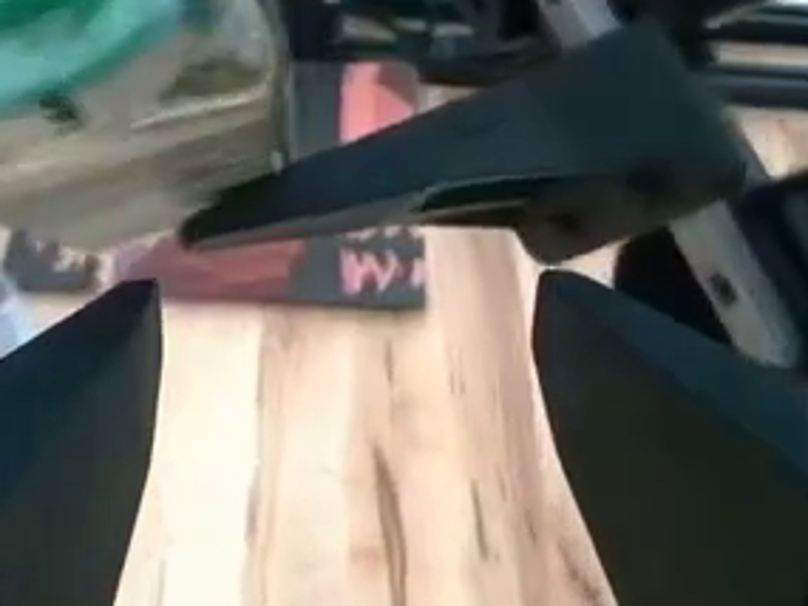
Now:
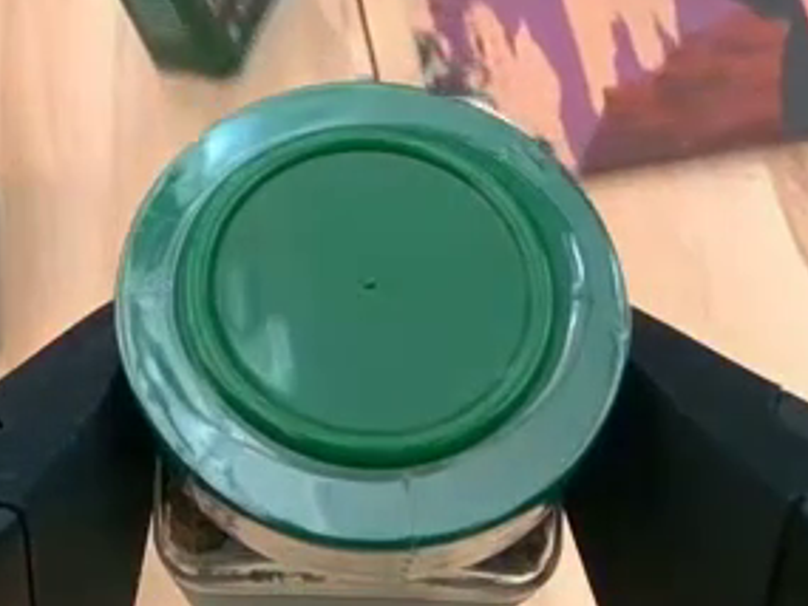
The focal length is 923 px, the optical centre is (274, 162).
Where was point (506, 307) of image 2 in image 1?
moved
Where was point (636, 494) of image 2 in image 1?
on the gripper
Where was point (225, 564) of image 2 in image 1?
moved
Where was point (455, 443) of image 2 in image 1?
moved
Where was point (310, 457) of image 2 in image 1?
moved
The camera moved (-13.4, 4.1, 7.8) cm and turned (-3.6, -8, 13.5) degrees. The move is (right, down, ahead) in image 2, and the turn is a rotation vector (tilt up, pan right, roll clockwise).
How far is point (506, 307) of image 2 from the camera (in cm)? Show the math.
Match in image 1: it moved, so can't triangulate
Depth: about 7.7 cm
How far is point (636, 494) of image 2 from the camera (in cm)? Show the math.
Match in image 1: it moves with the camera, so can't triangulate
Depth: about 7.8 cm
